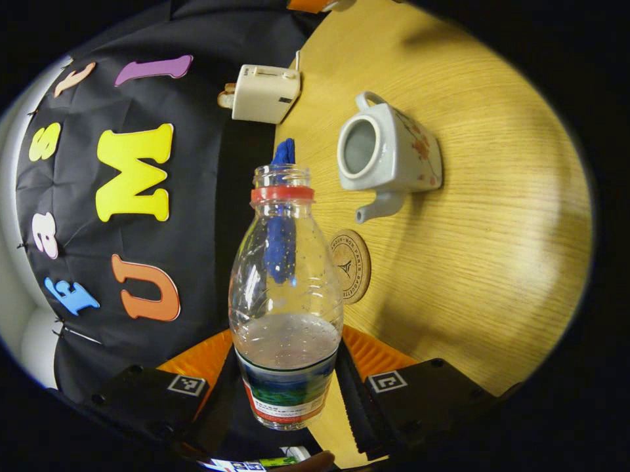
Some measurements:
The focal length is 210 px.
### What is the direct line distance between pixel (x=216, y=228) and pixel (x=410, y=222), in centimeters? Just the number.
55.4

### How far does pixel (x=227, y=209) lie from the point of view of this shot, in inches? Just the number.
22.6

